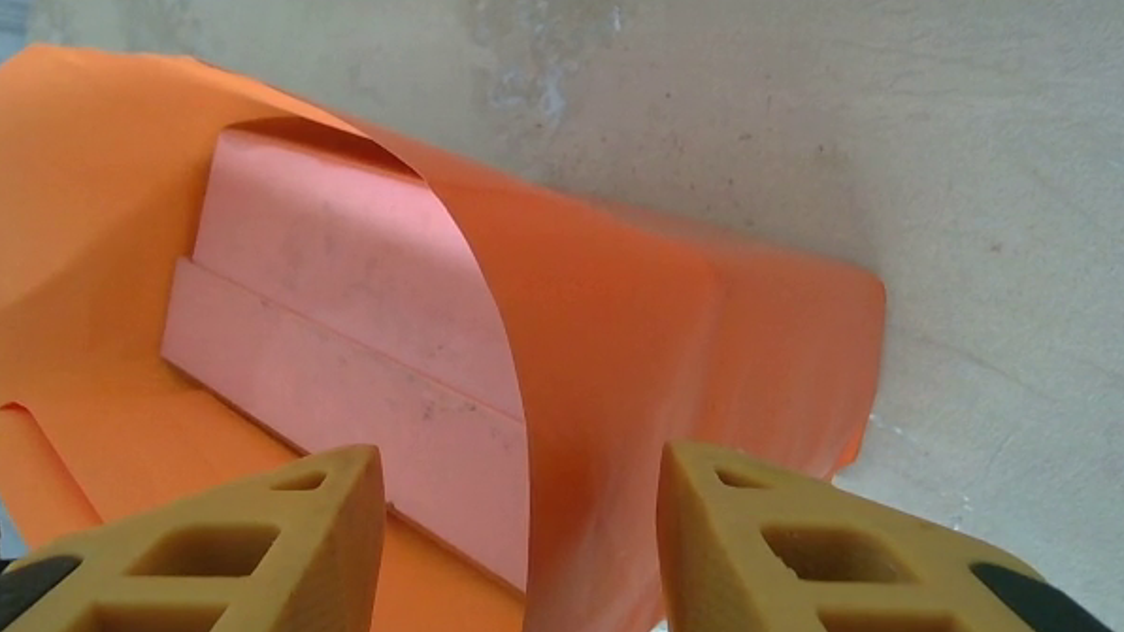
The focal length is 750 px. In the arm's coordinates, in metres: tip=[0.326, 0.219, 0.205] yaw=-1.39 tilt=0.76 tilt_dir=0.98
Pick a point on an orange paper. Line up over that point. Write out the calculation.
Orange paper: at (655, 334)
Where the gripper would land: (847, 322)
Offset right in the picture: about 0.010 m, after correcting for the viewing angle (in raw pixels, the point is left of the landing spot)
Offset up in the picture: about 0.016 m
Picture right, in the arm's axes = (cos(yaw), sin(yaw)) = (cos(-1.39), sin(-1.39)) = (0.180, -0.984)
Picture up, in the arm's axes = (-sin(yaw), cos(yaw)) = (0.984, 0.180)
Move = offset right * picture right + offset up * picture up = 0.010 * (0.180, -0.984) + 0.016 * (0.984, 0.180) = (0.018, -0.007) m
New position = tip + move = (0.326, 0.219) + (0.018, -0.007) = (0.344, 0.212) m
Distance to move = sqrt(0.018^2 + (-0.007)^2) = 0.019 m
Lined up before moving (within 0.02 m)? 0.019 < 0.02, so yes
